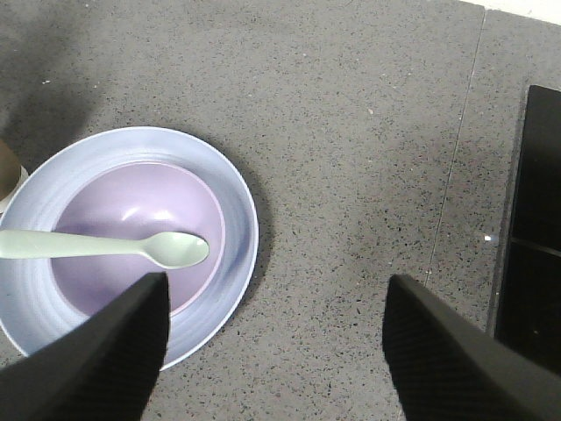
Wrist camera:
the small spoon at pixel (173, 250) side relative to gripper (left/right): left
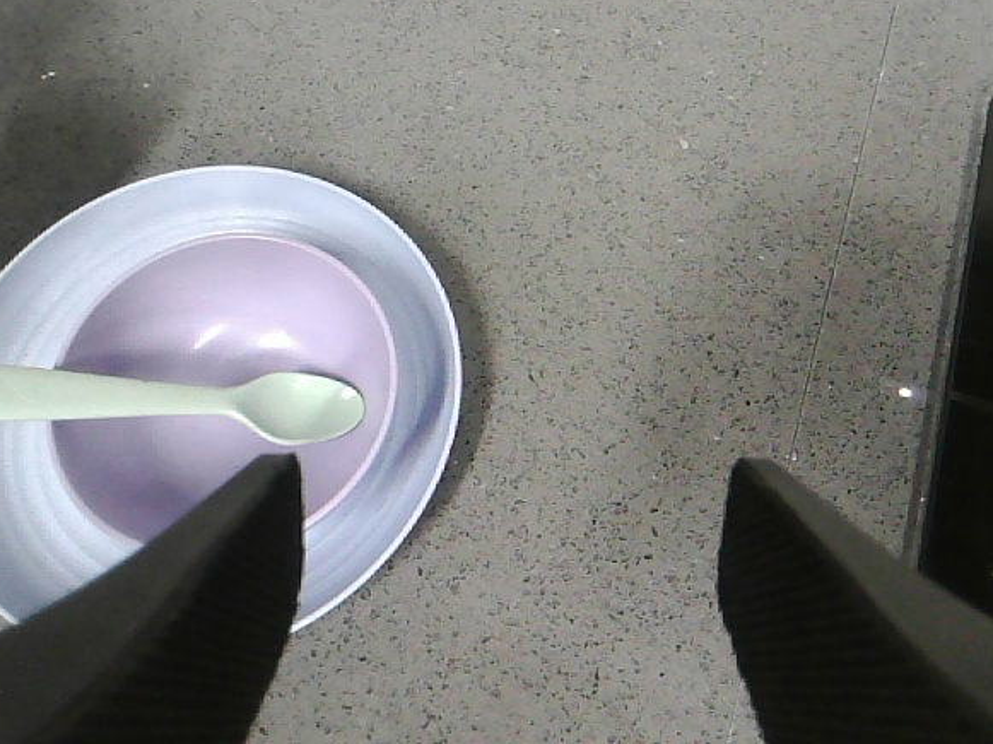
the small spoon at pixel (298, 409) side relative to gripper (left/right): left
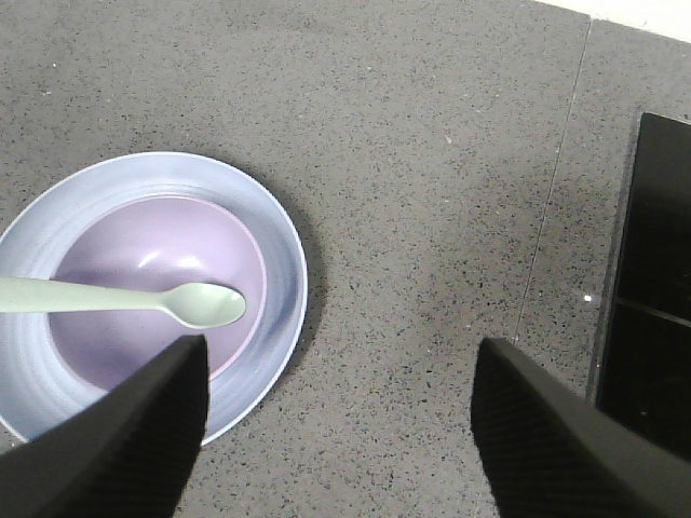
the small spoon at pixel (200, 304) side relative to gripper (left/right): left
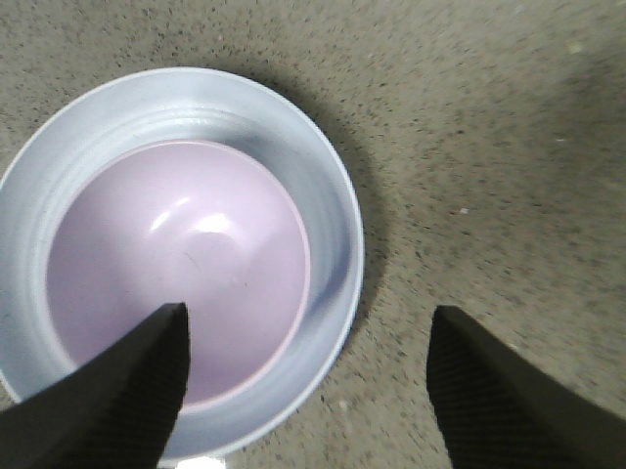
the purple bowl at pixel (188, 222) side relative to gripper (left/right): left
